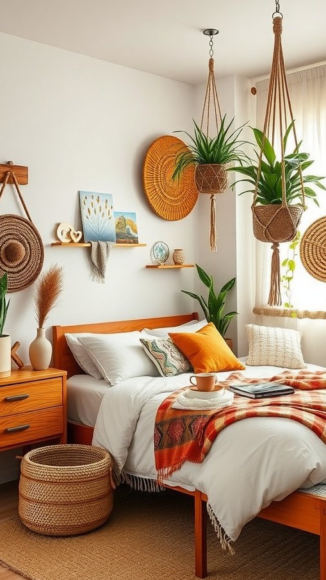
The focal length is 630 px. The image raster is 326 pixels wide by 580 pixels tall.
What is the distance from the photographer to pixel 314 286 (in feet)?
15.3

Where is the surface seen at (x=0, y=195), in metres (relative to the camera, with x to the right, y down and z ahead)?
(-1.01, -0.58, 3.90)

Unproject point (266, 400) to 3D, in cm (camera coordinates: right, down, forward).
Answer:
(51, 55, 312)

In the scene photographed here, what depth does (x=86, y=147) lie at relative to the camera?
14.5ft

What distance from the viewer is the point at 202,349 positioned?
4.14 meters

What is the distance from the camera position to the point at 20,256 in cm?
396

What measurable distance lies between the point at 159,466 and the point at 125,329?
5.41 ft

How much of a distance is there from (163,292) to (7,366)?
171 cm

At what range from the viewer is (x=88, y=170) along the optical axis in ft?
14.5

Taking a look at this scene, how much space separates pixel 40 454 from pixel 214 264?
7.41ft

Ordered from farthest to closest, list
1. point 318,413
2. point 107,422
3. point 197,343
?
point 197,343 → point 107,422 → point 318,413

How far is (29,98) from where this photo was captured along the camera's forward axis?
4.09m

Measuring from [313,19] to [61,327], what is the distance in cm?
251

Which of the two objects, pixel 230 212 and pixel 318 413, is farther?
pixel 230 212

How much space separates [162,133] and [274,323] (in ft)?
5.71

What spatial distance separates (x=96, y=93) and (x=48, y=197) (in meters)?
0.88

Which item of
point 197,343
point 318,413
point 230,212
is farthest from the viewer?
point 230,212

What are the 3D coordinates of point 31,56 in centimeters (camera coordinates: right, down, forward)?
(-86, -152, 409)

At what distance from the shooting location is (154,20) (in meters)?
3.79

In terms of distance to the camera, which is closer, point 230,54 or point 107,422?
point 107,422

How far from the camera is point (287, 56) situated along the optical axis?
451 cm

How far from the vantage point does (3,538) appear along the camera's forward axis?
10.4ft

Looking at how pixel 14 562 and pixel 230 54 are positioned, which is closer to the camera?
pixel 14 562
